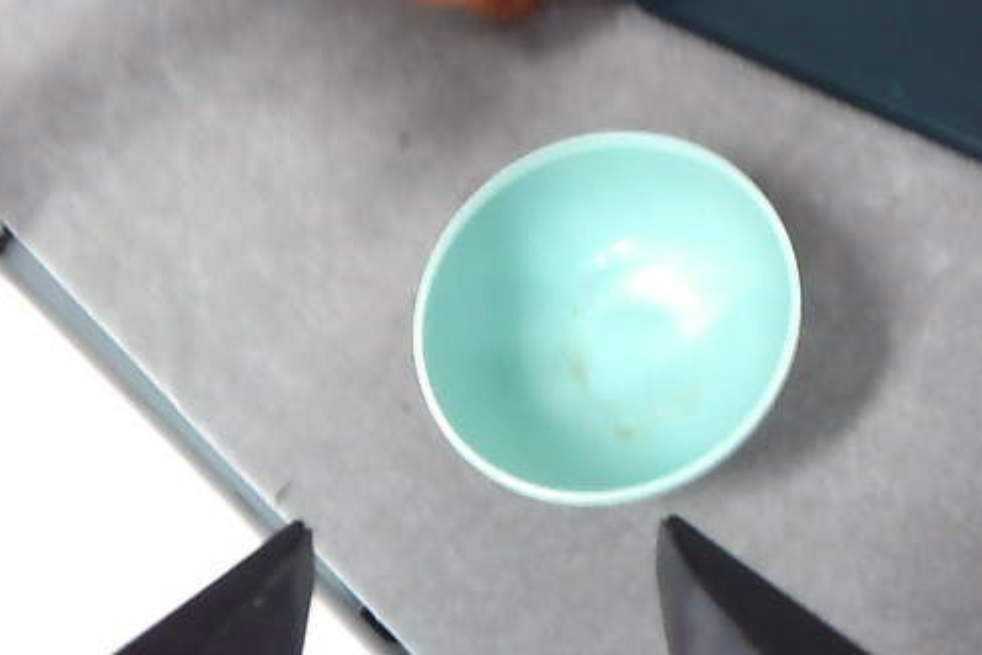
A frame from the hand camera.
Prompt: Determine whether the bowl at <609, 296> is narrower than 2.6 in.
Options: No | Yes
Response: No

